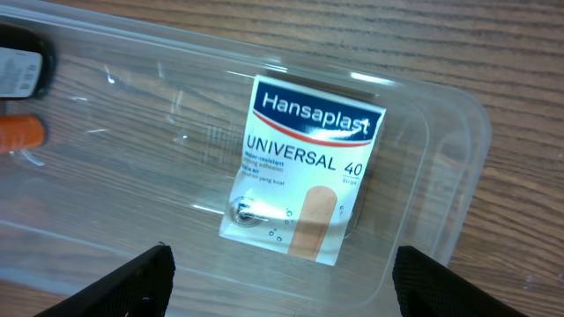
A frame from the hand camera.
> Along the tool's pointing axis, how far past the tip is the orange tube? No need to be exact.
~135 mm
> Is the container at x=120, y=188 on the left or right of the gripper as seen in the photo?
left
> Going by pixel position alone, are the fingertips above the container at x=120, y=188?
no
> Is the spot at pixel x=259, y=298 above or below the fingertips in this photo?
below
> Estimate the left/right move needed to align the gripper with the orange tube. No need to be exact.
left: 200 mm
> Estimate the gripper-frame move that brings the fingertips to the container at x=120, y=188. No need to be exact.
left: 134 mm, down: 52 mm, forward: 133 mm
